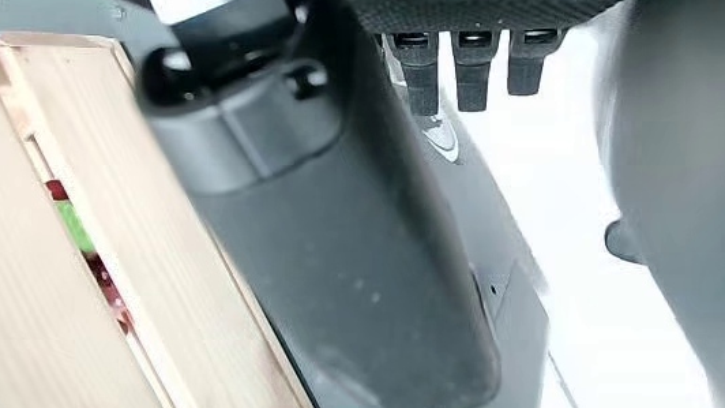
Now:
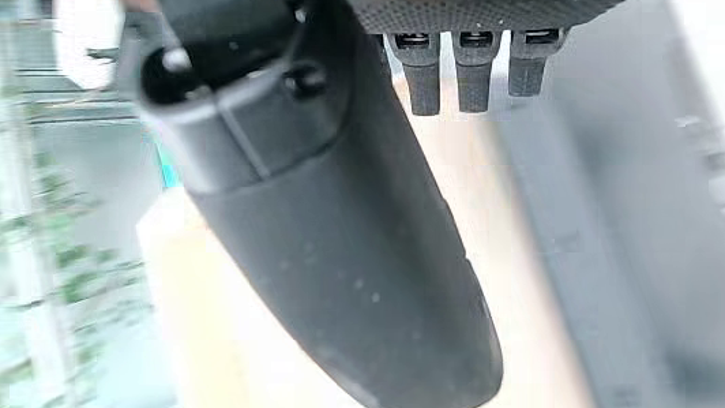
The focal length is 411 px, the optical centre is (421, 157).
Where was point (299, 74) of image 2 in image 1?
on the gripper
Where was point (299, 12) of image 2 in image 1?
on the gripper
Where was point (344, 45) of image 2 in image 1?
on the gripper
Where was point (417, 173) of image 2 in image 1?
on the gripper
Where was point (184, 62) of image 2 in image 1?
on the gripper
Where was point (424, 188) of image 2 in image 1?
on the gripper
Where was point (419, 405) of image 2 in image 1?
on the gripper
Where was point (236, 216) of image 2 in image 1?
on the gripper
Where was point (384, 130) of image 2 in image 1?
on the gripper
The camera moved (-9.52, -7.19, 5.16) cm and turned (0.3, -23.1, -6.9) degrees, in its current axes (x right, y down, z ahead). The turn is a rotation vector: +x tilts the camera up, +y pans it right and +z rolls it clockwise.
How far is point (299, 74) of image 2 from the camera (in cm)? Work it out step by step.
In image 1: it moves with the camera, so can't triangulate
Estimated depth ≈ 5.2 cm
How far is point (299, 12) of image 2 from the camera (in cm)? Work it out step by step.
In image 1: it moves with the camera, so can't triangulate
Estimated depth ≈ 5.3 cm
